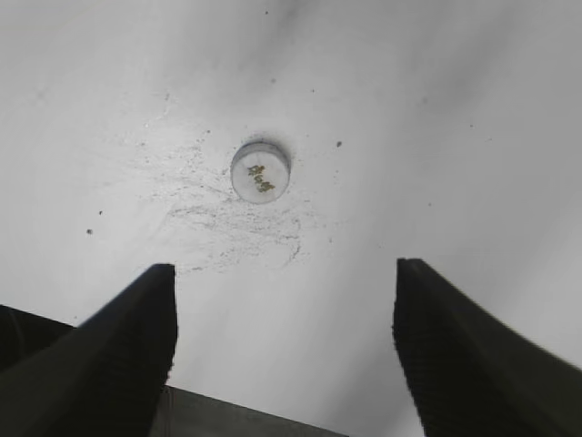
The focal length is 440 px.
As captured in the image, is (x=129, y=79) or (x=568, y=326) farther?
(x=568, y=326)

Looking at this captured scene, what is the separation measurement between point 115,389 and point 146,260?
172 mm

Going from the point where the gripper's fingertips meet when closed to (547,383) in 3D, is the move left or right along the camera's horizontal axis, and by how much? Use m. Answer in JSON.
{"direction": "right", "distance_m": 0.039}

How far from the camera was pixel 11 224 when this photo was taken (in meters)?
0.231

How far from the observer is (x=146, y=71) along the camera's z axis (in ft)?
0.654

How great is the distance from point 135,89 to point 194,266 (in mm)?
99

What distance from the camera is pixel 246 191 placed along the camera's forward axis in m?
0.216

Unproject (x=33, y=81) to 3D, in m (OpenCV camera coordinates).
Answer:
(-0.115, -0.053, 0.200)

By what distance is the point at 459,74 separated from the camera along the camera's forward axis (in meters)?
0.205

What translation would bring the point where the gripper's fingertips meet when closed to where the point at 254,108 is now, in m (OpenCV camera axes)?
(-0.017, -0.069, 0.088)

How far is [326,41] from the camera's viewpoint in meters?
0.196

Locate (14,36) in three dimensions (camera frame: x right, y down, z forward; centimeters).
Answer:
(-11.8, -7.0, 19.1)

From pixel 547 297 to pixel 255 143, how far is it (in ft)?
0.642

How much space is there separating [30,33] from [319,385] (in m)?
0.252

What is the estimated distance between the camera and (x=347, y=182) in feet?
0.749

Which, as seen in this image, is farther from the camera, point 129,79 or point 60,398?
point 129,79

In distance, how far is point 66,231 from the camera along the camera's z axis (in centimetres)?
23.5

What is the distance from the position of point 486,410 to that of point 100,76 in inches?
7.67

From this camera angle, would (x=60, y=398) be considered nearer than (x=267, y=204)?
Yes

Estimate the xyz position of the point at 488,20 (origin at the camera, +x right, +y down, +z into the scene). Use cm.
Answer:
(8.5, -7.8, 19.5)

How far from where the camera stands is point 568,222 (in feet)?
0.800

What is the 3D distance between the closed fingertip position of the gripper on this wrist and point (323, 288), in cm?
14.1

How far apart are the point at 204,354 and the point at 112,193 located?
0.117 meters

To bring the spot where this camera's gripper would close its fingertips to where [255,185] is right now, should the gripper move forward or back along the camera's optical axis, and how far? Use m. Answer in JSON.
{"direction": "forward", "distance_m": 0.094}

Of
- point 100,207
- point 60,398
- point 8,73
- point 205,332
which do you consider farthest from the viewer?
point 205,332

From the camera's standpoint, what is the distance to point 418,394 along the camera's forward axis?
103 mm

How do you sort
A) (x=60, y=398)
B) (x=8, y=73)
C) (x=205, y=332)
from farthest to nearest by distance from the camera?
(x=205, y=332), (x=8, y=73), (x=60, y=398)
